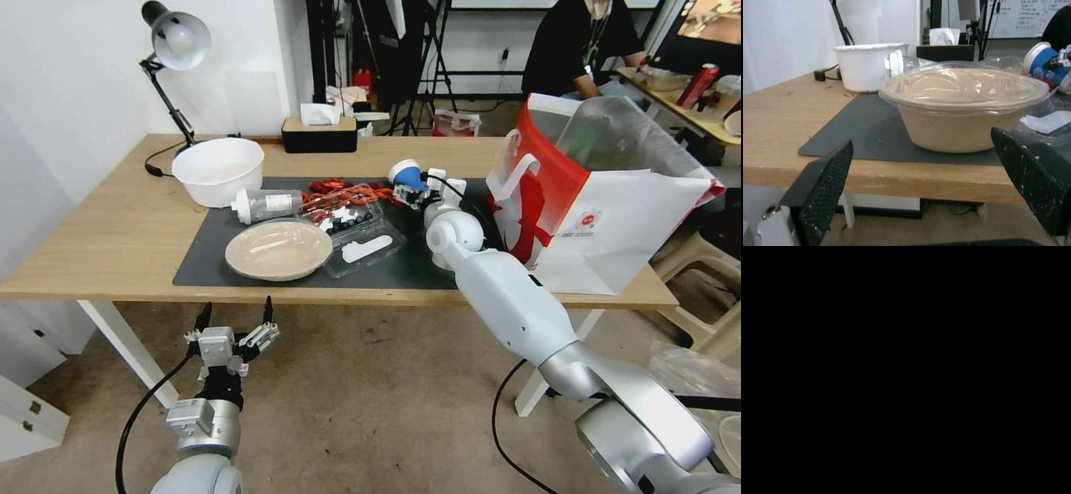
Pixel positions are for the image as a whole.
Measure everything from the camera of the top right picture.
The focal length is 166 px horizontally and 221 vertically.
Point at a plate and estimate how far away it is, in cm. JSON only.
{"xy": [961, 112], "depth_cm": 15.9}
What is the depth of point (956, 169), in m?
0.197
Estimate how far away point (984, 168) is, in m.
0.196
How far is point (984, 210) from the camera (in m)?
1.086
